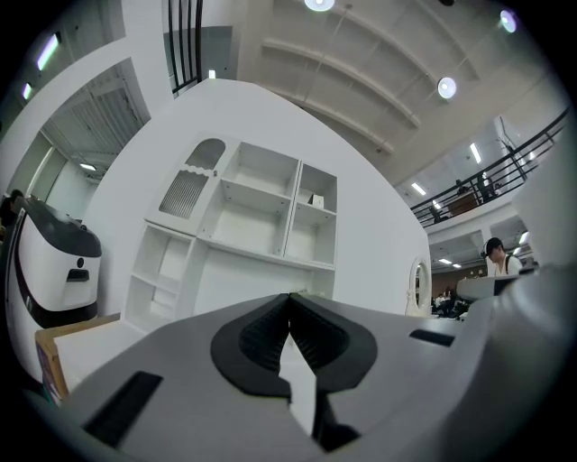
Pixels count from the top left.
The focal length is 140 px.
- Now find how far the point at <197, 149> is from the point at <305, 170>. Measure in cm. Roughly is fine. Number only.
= 69
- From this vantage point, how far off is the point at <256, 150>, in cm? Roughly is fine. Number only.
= 80
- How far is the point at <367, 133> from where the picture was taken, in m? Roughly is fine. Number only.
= 3.70
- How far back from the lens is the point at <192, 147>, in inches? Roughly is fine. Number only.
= 25
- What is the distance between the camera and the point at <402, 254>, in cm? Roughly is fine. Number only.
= 123
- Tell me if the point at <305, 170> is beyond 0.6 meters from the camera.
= Yep
